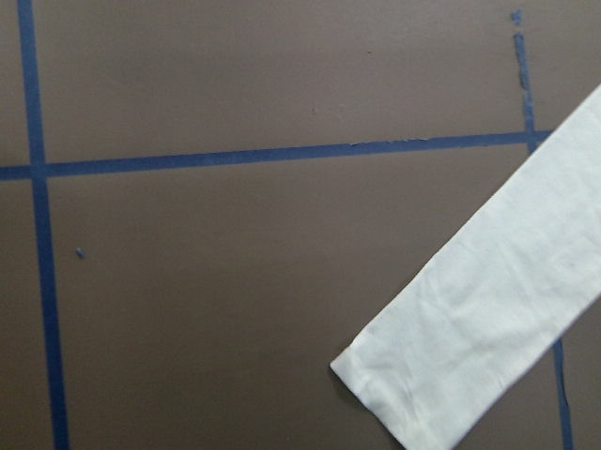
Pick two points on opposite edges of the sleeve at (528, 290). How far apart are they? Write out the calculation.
True size: about 11.7 cm
Opposite edges: (462, 227), (567, 328)
Size in pixels = sqrt((567 - 462)^2 + (328 - 227)^2) = 146 px
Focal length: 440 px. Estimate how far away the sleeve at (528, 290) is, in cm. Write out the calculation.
Depth = focal length * true size / size in pixels = 440 * 11.7 / 146 = 35.3 cm
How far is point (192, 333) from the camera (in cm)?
29.5
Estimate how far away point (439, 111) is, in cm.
33.1
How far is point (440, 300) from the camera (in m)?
0.325
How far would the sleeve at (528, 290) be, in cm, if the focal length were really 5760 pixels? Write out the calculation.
Depth = focal length * true size / size in pixels = 5760 * 11.7 / 146 = 461.6 cm
